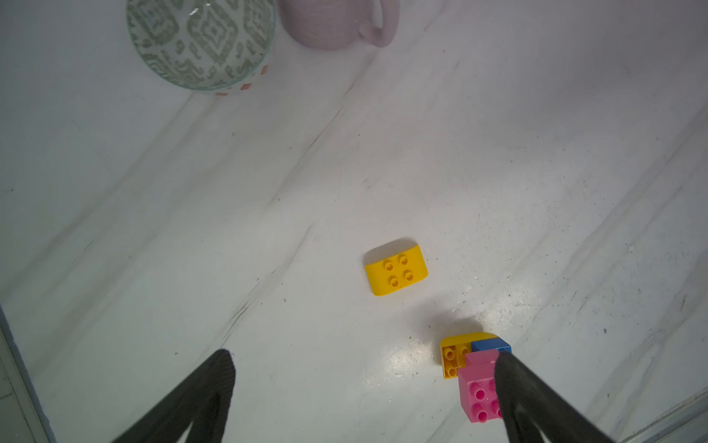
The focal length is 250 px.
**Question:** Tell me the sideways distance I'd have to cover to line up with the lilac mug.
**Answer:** 3.9 centimeters to the left

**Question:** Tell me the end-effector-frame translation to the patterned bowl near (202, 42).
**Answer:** 15.3 centimeters to the left, 12.4 centimeters up, 21.7 centimeters forward

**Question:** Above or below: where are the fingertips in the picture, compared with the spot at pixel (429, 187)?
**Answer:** below

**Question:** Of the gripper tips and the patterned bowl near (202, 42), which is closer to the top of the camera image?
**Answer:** the patterned bowl near (202, 42)

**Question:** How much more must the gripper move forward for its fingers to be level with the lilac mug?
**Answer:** approx. 21.7 centimeters

